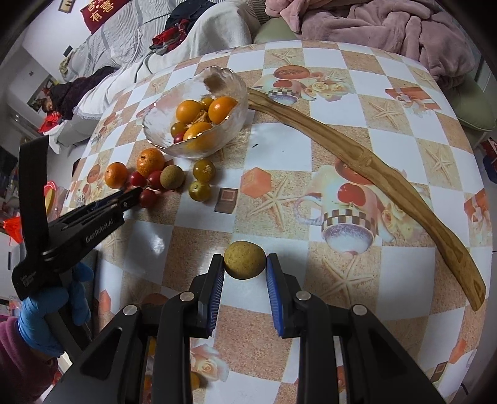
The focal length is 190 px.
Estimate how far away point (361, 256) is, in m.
0.130
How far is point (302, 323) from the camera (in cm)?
6.3
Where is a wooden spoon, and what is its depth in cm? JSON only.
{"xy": [388, 174], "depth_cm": 13.4}
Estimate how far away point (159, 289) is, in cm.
17.0
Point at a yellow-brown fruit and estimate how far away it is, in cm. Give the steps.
Pixel: (245, 260)
Opposite edges: (224, 260), (266, 260)
Size in the image = 266 - 224 = 42 px
True size ≈ 2.5 cm
Depth = focal length * true size / size in the image = 190 * 2.5 / 42 = 11.3 cm
